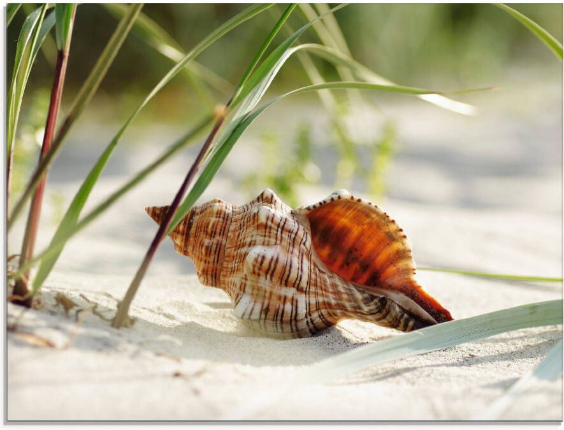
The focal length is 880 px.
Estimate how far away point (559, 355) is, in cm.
28.7
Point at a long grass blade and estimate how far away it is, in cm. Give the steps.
Position in the image: (188, 180)
Opposite edges: (114, 326), (292, 4)
Size in the image = √((292 − 114)² + (326 − 4)²) = 368 px
Physical size ≈ 12.3 cm
Depth = focal length × physical size ÷ size in the image = 880 × 12.3 ÷ 368 = 29.4 cm
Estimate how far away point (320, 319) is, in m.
0.336
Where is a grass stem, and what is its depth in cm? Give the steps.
Position in the image: (44, 178)
Opposite edges: (18, 303), (74, 4)
Size in the image = √((74 − 18)² + (303 − 4)²) = 304 px
Physical size ≈ 10.4 cm
Depth = focal length × physical size ÷ size in the image = 880 × 10.4 ÷ 304 = 30.1 cm
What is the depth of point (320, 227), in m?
0.359
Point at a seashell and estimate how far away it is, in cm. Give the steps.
Position in the image: (306, 263)
Opposite edges: (145, 209), (451, 316)
Size in the image = √((451 − 145)² + (316 − 209)²) = 324 px
Physical size ≈ 12.6 cm
Depth = focal length × physical size ÷ size in the image = 880 × 12.6 ÷ 324 = 34.2 cm
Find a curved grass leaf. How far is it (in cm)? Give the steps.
Position in the image: (410, 348)
Opposite edges: (224, 417), (561, 302)
Size in the image = √((561 − 224)² + (417 − 302)²) = 356 px
Physical size ≈ 12.2 cm
Depth = focal length × physical size ÷ size in the image = 880 × 12.2 ÷ 356 = 30.2 cm
